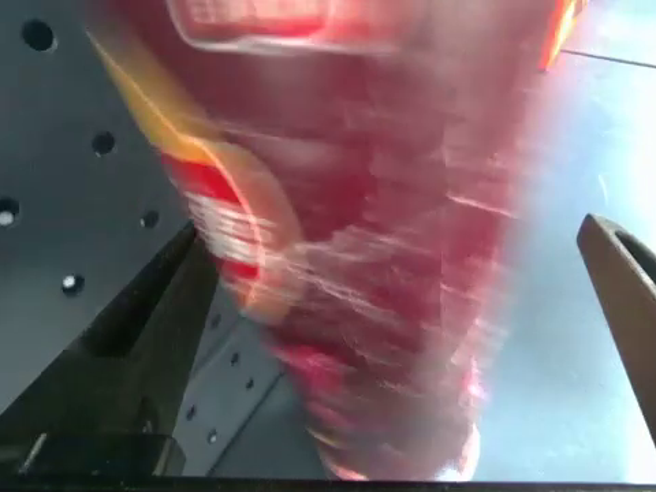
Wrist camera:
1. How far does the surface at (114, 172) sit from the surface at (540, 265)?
8.5 in
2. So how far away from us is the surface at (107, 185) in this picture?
4.5 in
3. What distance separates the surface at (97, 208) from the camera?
4.5 in
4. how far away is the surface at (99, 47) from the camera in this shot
4.0 in
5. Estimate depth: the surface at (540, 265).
9.6 in
